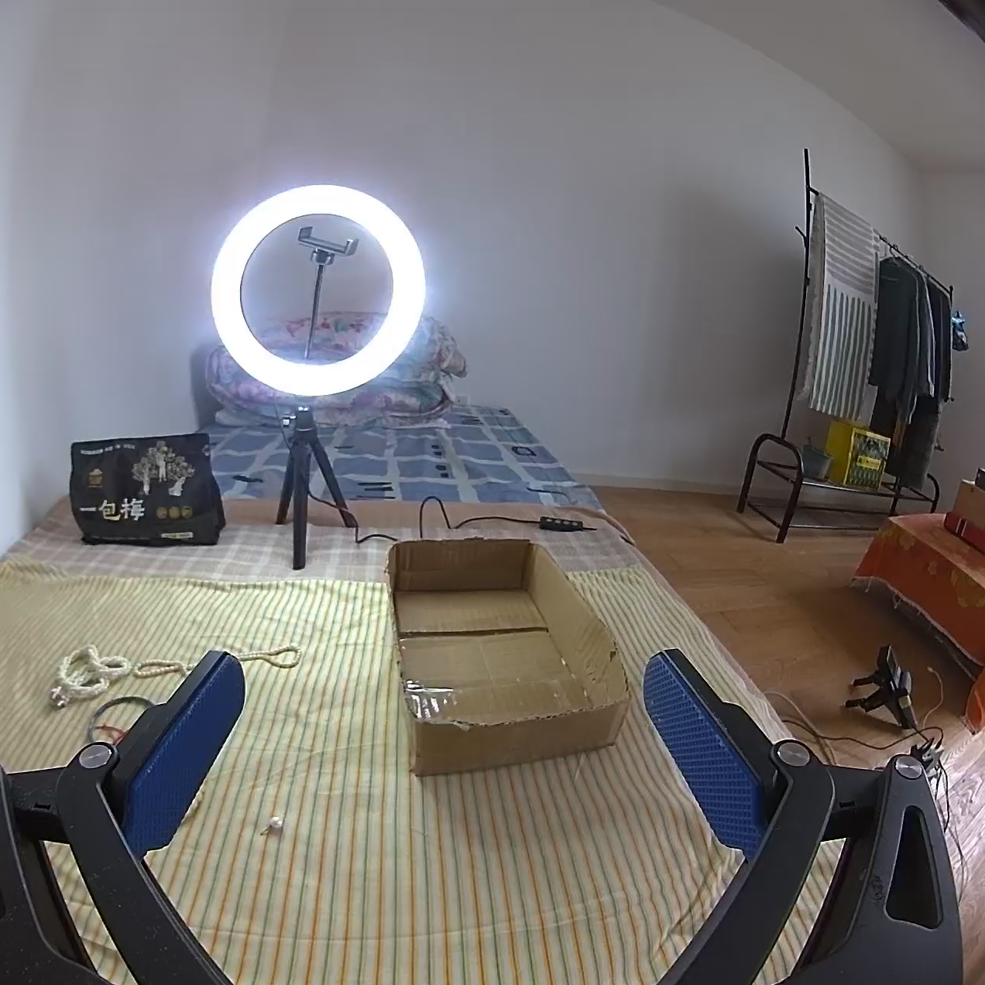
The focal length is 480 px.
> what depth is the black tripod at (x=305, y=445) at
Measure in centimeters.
59.0 centimeters
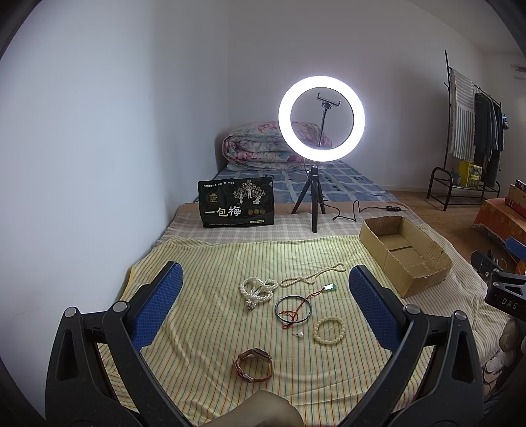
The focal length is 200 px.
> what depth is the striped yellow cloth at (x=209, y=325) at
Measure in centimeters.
30.7 centimeters
